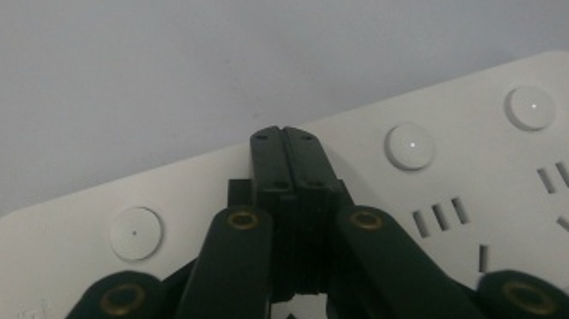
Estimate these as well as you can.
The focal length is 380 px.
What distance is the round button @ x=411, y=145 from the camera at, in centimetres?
It's 11.2 centimeters away.

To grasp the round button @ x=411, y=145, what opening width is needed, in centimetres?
I'd estimate 1.4 centimeters.

